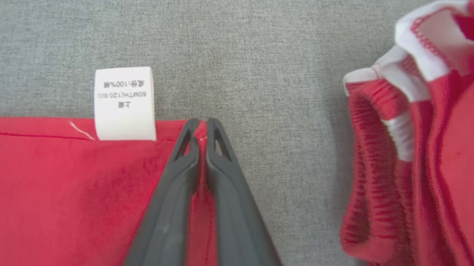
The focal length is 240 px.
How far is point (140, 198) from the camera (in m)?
0.111
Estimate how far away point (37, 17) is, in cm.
14.2
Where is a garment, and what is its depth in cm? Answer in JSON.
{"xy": [28, 193], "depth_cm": 11.7}
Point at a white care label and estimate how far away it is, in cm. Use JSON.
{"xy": [124, 104], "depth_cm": 10.0}
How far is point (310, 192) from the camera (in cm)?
12.1
